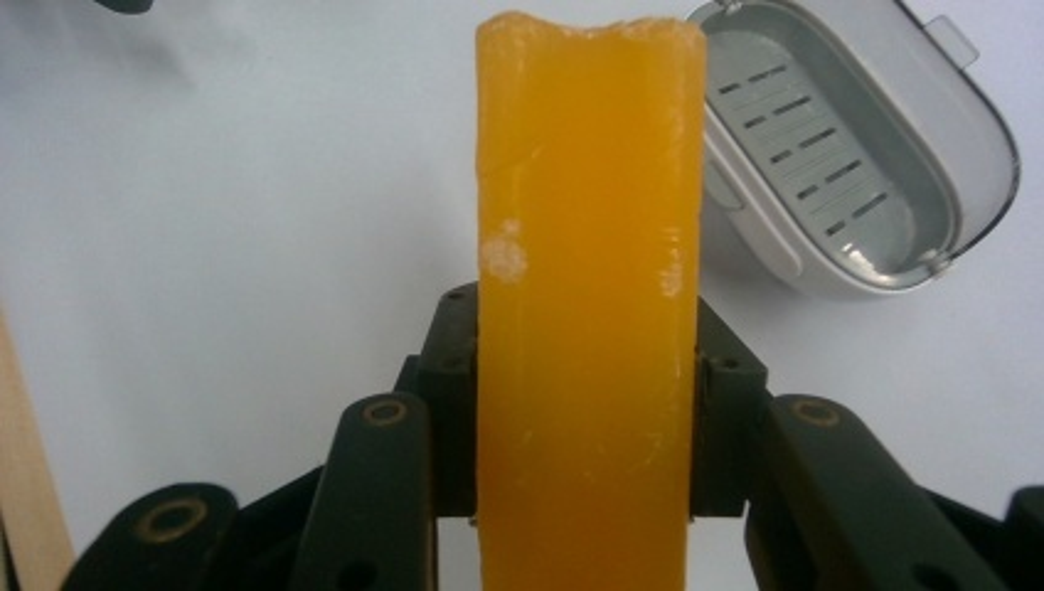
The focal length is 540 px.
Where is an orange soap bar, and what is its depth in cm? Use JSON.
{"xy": [589, 92], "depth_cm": 7.0}
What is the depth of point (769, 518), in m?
0.07
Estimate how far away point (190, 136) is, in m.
0.22
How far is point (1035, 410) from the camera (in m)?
0.22
